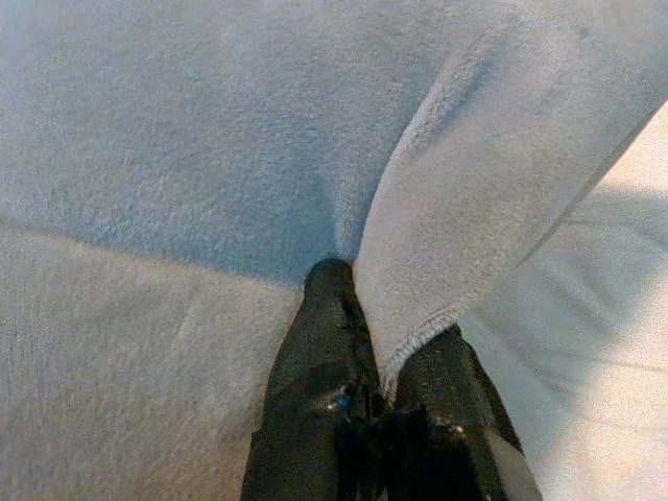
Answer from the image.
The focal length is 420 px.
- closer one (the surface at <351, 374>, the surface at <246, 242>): The surface at <351, 374>.
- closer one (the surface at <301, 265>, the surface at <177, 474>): The surface at <177, 474>.
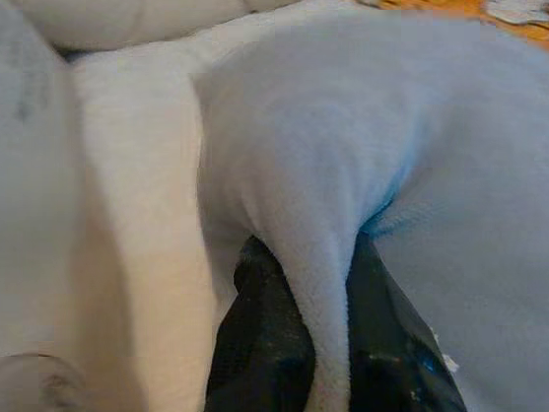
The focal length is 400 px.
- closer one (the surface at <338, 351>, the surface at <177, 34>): The surface at <338, 351>.
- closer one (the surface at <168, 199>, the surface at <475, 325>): The surface at <475, 325>.
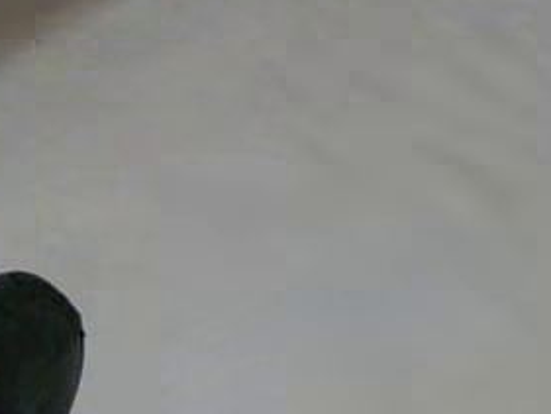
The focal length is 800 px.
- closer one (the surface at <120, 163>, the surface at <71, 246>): The surface at <71, 246>.
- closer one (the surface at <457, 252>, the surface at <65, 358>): The surface at <65, 358>.
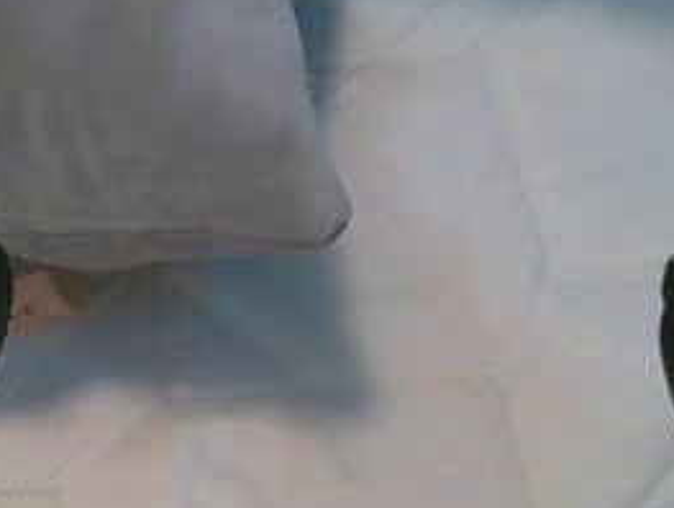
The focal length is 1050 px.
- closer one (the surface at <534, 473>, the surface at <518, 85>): The surface at <534, 473>.
